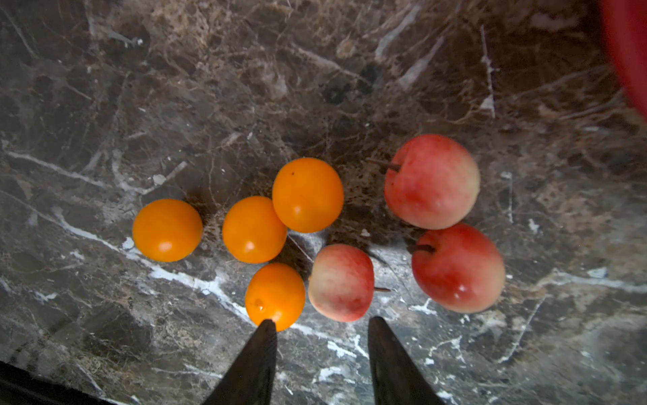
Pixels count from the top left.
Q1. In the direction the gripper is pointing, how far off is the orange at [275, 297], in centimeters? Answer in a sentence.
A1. Along the tool axis, the orange at [275, 297] sits beyond the tool tip by 2.0 cm.

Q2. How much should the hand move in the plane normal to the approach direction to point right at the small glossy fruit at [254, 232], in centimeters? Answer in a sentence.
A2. The in-plane displacement from the gripper axis to the small glossy fruit at [254, 232] amounts to 3.3 cm to the left and 2.7 cm up.

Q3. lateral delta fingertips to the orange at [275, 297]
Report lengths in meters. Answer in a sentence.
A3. The left/right gap between the gripper fingers and the orange at [275, 297] measures 0.025 m to the left.

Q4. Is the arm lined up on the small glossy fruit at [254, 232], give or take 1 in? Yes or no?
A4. No

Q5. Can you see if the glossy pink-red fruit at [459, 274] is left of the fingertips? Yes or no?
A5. No

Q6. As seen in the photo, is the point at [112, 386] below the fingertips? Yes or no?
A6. Yes.

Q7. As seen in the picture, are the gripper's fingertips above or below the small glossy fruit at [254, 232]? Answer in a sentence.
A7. The gripper's fingertips appear below the small glossy fruit at [254, 232] in the picture.

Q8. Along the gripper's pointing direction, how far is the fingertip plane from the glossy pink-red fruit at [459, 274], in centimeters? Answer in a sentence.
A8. Moving straight along its axis, the tool tip reaches the level of the glossy pink-red fruit at [459, 274] after 0.6 cm.

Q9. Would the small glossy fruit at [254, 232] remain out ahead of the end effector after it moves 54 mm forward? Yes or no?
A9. No

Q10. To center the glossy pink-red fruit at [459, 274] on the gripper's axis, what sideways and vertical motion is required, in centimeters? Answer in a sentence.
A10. To center the glossy pink-red fruit at [459, 274] on the tool axis, the gripper moves 5.3 cm to the right and 2.4 cm up.

